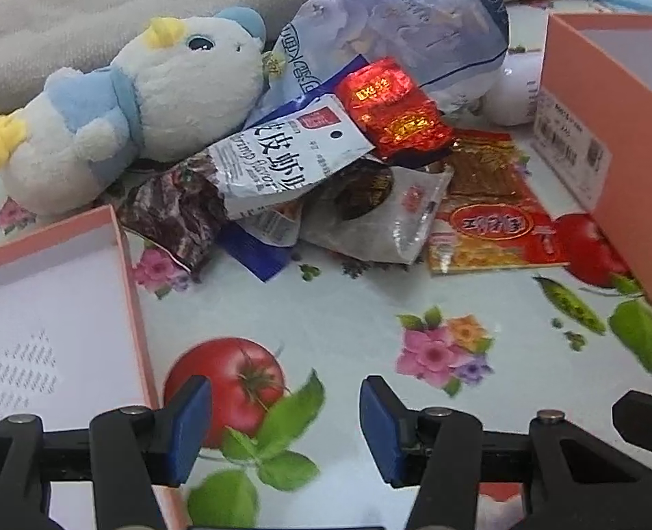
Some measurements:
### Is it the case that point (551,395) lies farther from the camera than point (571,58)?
No.

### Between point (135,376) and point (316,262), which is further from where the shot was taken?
point (316,262)

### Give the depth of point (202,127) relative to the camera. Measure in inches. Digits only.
14.1

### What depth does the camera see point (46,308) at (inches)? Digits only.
12.2

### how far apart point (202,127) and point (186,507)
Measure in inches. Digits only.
10.1

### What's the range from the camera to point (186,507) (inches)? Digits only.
8.8

